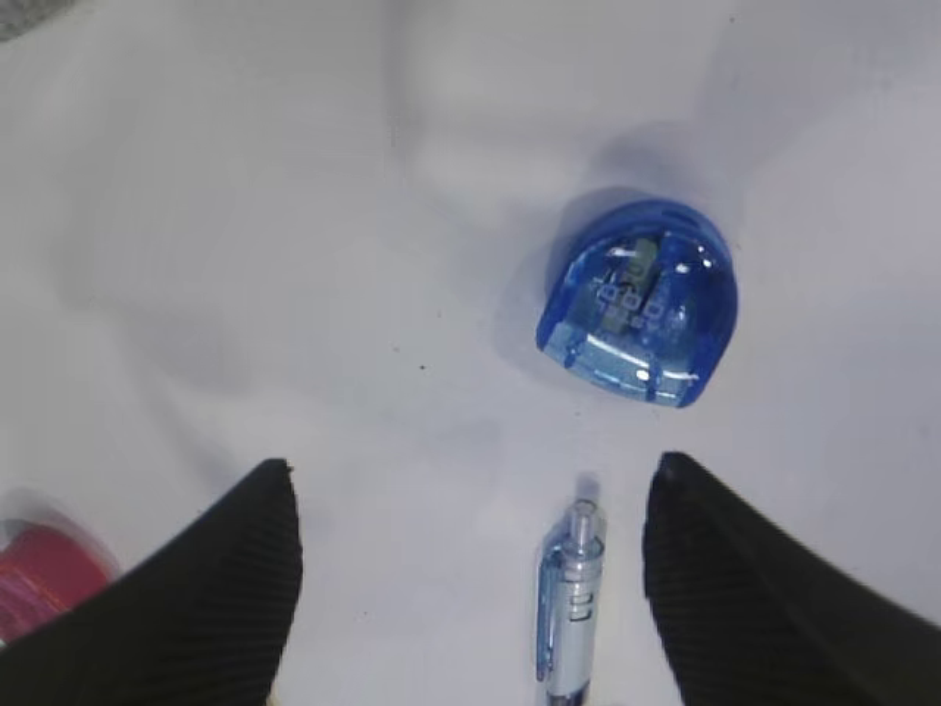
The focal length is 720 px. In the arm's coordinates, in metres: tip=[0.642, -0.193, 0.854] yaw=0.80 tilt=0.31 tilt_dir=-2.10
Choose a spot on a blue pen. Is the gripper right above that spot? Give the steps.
Blue pen: pixel (566, 615)
Where the gripper would land: (531, 323)
Gap right in the image ~ 0.017 m
Gap up in the image ~ -0.074 m
Image right, in the arm's axes = (cos(yaw), sin(yaw)) = (cos(0.80), sin(0.80)) = (0.697, 0.717)
Image up, in the arm's axes = (-sin(yaw), cos(yaw)) = (-0.717, 0.697)
Move = gap right * image right + gap up * image up = 0.017 * (0.697, 0.717) + (-0.074) * (-0.717, 0.697) = (0.065, -0.039) m
Goal = tip + move = (0.642, -0.193) + (0.065, -0.039) = (0.707, -0.232) m
Length of the move = sqrt(0.065**2 + (-0.039)**2) = 0.076 m
Lined up (within 0.02 m)? 0.076 >= 0.02, so no
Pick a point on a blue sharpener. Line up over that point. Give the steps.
Blue sharpener: pixel (640, 316)
Where the gripper would land: (531, 323)
Gap right in the image ~ 0.024 m
Gap up in the image ~ 0.014 m
Image right, in the arm's axes = (cos(yaw), sin(yaw)) = (cos(0.80), sin(0.80)) = (0.697, 0.717)
Image up, in the arm's axes = (-sin(yaw), cos(yaw)) = (-0.717, 0.697)
Move = gap right * image right + gap up * image up = 0.024 * (0.697, 0.717) + 0.014 * (-0.717, 0.697) = (0.007, 0.027) m
Goal = tip + move = (0.642, -0.193) + (0.007, 0.027) = (0.649, -0.166) m
Length of the move = sqrt(0.007**2 + 0.027**2) = 0.028 m
Lined up before the move (within 0.02 m)? 0.028 >= 0.02, so no
